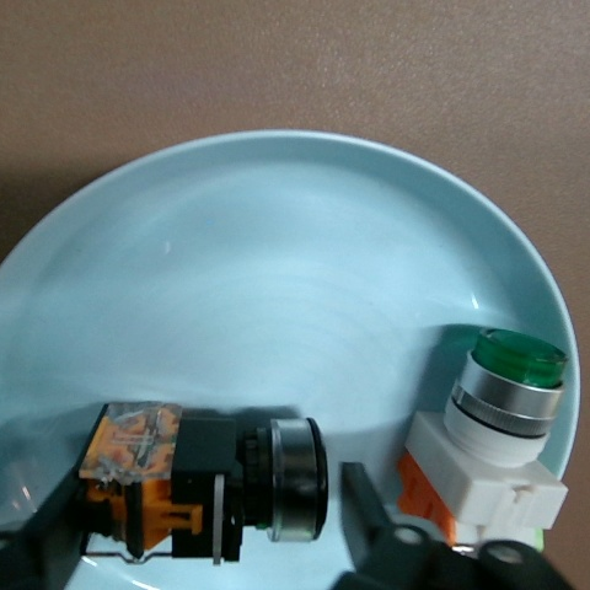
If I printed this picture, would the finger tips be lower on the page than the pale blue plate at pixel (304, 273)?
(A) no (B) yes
B
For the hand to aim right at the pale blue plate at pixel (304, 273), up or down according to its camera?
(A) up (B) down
A
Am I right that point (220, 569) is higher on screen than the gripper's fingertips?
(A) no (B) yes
A
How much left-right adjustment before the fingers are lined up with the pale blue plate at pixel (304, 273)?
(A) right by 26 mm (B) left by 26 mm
A
